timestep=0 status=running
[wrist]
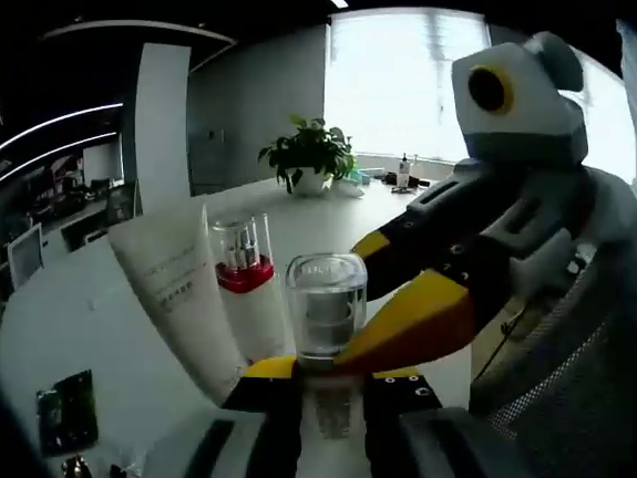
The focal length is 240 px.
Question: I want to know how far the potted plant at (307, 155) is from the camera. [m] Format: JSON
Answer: {"result_m": 0.90}

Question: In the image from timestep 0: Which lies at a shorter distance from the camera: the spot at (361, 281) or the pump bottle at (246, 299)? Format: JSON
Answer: {"result": "spot at (361, 281)"}

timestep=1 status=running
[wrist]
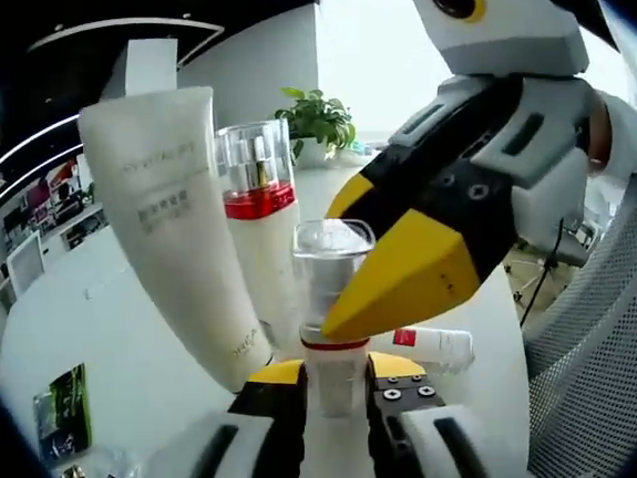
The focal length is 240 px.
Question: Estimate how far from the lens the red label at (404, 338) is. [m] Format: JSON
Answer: {"result_m": 0.14}

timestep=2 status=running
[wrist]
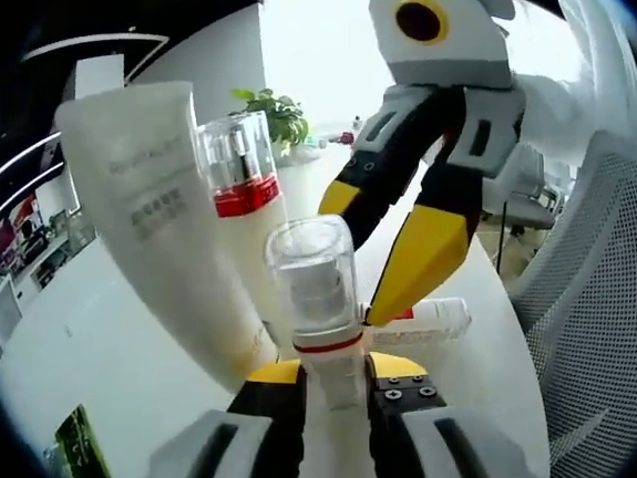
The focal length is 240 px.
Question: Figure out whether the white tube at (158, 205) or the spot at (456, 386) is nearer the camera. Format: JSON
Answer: {"result": "white tube at (158, 205)"}

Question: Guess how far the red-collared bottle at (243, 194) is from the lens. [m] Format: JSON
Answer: {"result_m": 0.11}

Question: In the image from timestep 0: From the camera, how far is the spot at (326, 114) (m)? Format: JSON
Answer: {"result_m": 2.31}

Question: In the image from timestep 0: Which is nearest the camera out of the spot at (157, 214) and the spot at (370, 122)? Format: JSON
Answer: {"result": "spot at (157, 214)"}

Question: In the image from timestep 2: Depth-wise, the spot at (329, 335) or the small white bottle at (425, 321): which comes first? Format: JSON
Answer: {"result": "spot at (329, 335)"}

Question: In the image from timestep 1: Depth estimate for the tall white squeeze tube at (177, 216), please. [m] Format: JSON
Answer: {"result_m": 0.08}

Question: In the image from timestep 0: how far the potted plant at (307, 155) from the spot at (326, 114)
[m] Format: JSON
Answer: {"result_m": 1.75}

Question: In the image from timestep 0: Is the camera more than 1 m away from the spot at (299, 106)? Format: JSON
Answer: {"result": true}

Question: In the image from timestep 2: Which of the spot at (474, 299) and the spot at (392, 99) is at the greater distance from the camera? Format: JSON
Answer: {"result": "spot at (474, 299)"}

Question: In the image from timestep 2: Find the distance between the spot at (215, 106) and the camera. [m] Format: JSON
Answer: {"result_m": 2.23}

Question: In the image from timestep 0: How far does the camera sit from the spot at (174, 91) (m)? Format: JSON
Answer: {"result_m": 2.04}

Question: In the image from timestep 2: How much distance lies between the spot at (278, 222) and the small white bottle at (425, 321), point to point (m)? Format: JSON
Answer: {"result_m": 0.12}

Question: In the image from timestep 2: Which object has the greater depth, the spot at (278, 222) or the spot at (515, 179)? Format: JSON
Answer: {"result": "spot at (278, 222)"}

